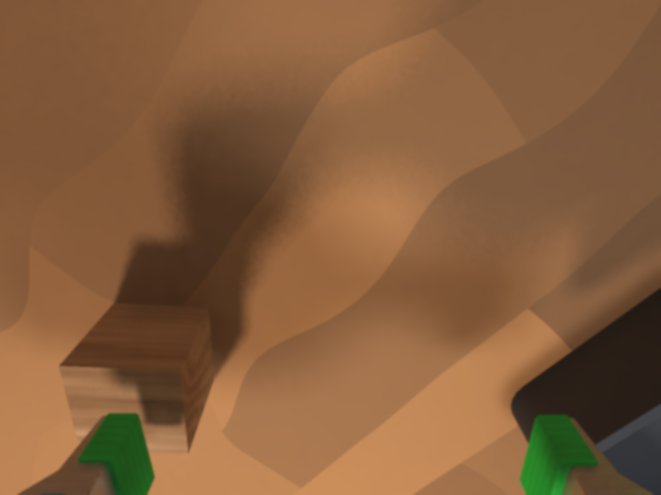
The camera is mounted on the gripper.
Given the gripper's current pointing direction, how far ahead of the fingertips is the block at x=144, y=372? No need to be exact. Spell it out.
One centimetre.
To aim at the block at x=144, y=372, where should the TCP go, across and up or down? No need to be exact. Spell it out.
Left: six centimetres; up: two centimetres.
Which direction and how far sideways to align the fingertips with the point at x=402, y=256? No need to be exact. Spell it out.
Right: two centimetres.
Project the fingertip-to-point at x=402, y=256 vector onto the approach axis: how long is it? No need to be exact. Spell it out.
Five centimetres.
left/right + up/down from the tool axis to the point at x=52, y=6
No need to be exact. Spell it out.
Left: eight centimetres; up: eleven centimetres.
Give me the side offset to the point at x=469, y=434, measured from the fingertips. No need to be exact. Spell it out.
Right: six centimetres.
